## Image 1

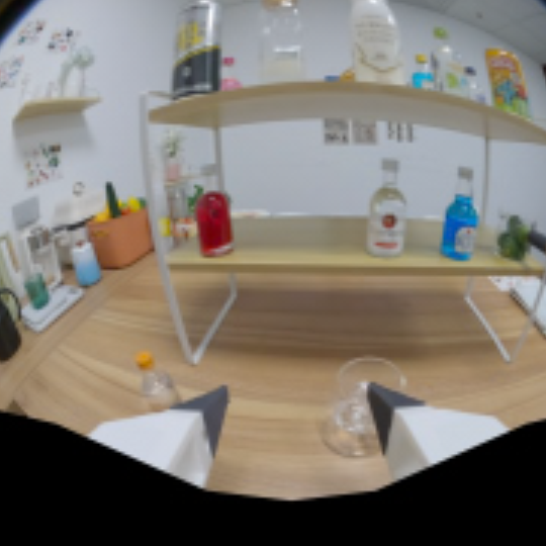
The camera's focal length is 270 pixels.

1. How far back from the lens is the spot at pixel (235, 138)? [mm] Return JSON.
{"value_mm": 1926}
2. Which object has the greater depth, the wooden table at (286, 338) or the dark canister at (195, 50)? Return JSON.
{"value": "wooden table"}
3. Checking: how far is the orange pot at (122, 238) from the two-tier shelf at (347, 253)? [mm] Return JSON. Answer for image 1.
{"value_mm": 645}
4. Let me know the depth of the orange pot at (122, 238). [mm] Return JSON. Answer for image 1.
{"value_mm": 664}
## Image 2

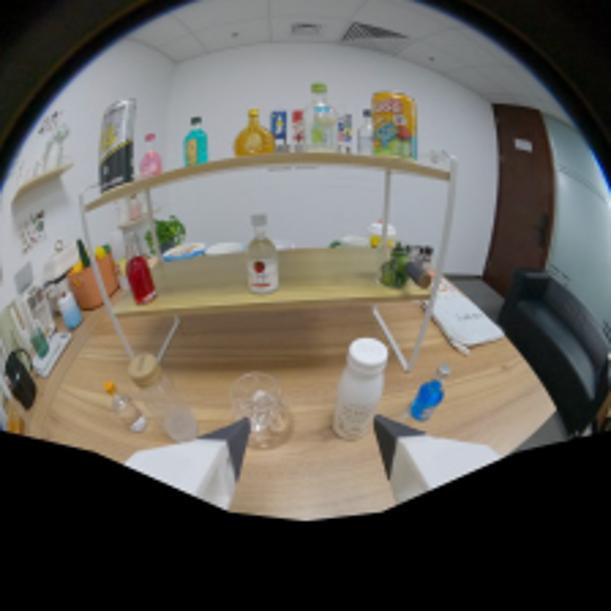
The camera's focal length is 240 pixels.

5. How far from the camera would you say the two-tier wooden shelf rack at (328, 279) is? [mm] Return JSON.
{"value_mm": 339}
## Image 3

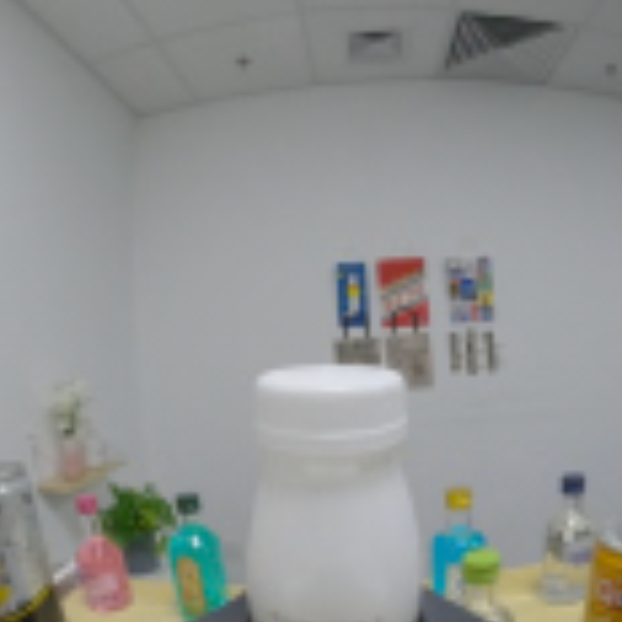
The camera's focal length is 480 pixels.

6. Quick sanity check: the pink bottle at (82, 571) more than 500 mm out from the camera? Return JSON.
{"value": false}
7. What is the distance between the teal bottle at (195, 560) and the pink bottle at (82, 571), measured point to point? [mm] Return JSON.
{"value_mm": 106}
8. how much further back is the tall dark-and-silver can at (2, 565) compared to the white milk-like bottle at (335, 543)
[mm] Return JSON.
{"value_mm": 102}
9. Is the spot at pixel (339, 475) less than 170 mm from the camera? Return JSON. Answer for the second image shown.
{"value": false}
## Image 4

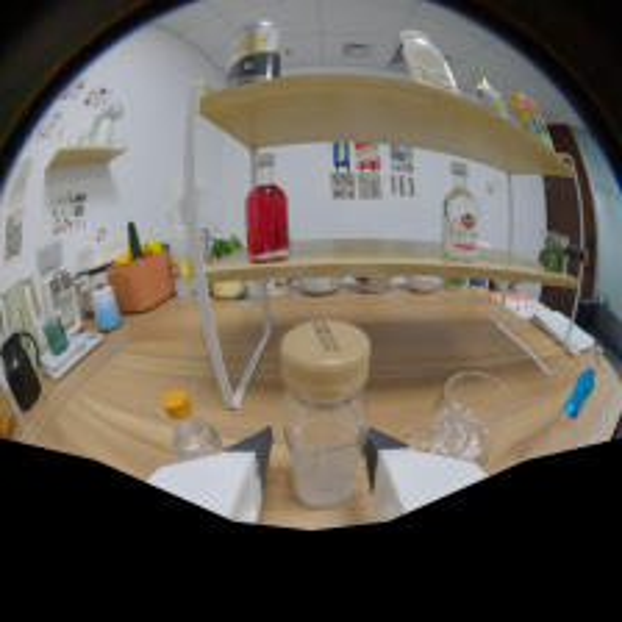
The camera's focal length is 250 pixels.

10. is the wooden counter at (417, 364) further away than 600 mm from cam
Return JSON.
{"value": false}
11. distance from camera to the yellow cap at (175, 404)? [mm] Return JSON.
{"value_mm": 129}
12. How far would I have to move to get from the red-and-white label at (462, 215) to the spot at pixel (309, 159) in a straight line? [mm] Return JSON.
{"value_mm": 1937}
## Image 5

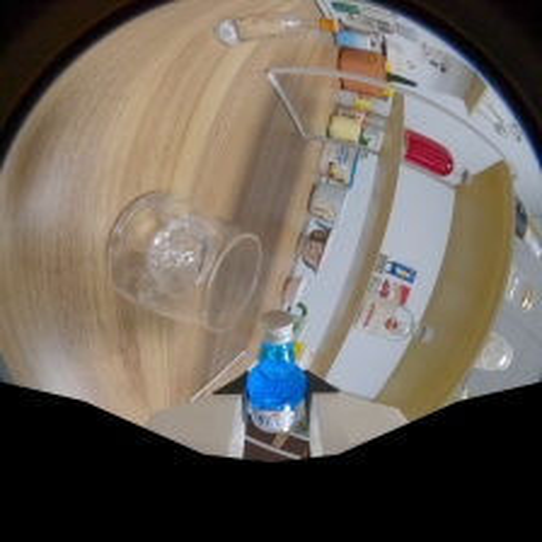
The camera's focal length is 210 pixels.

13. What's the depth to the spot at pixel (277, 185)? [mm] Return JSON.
{"value_mm": 321}
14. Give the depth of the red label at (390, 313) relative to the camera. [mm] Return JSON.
{"value_mm": 175}
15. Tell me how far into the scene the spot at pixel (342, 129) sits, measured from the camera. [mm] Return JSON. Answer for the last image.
{"value_mm": 479}
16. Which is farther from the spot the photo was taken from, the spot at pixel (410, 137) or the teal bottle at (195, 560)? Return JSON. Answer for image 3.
{"value": "spot at pixel (410, 137)"}
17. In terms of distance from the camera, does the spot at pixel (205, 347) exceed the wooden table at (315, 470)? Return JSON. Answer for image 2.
{"value": true}
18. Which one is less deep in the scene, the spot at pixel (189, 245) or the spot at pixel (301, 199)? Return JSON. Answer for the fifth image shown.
{"value": "spot at pixel (189, 245)"}
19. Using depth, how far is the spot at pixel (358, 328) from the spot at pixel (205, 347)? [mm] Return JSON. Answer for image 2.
{"value_mm": 322}
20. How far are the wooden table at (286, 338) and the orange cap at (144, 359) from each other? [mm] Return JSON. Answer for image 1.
{"value_mm": 228}
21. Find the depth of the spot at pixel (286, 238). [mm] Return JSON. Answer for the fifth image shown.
{"value_mm": 480}
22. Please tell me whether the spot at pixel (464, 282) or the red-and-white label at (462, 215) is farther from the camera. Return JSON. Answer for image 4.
{"value": "spot at pixel (464, 282)"}
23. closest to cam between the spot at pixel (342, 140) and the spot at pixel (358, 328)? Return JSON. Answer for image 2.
{"value": "spot at pixel (358, 328)"}
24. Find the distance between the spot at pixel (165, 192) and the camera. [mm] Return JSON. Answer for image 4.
{"value_mm": 1063}
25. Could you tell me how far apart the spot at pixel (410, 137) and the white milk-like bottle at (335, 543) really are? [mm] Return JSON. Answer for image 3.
{"value_mm": 2234}
